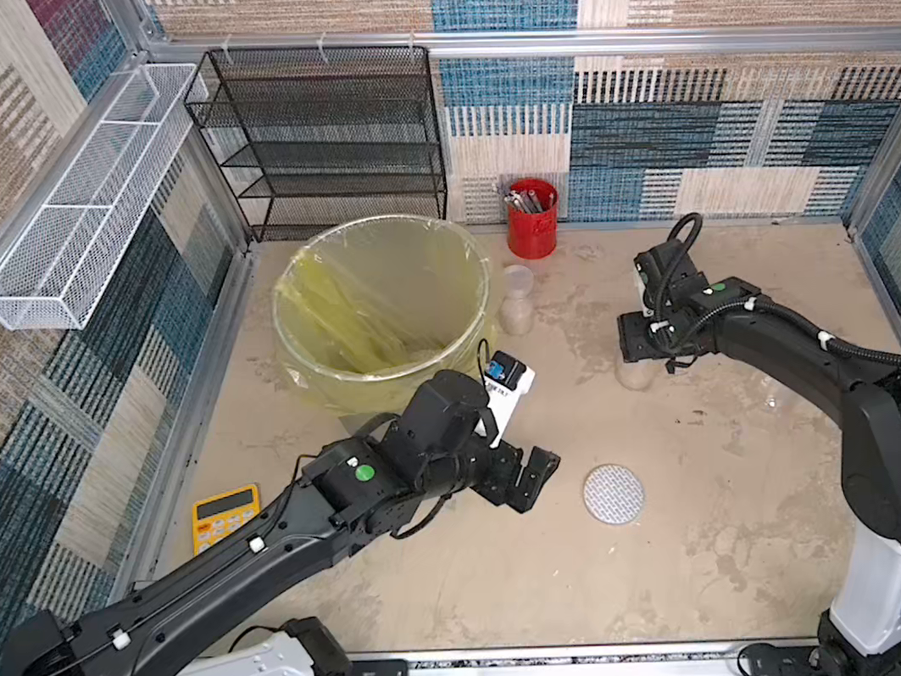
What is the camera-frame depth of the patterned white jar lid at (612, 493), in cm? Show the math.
Edges: (612, 462), (612, 524)
Actual span ~ 8.3 cm
Apparent span = 524 - 462 = 62 px
Focal length ~ 640 px
Distance from the camera = focal length * actual span / apparent span = 640 * 8.3 / 62 = 85.7 cm
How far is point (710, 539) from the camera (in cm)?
86.7
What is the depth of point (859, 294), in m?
1.138
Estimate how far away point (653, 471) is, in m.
0.921
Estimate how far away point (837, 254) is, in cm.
119.6
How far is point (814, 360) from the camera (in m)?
0.573
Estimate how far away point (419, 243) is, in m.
0.866
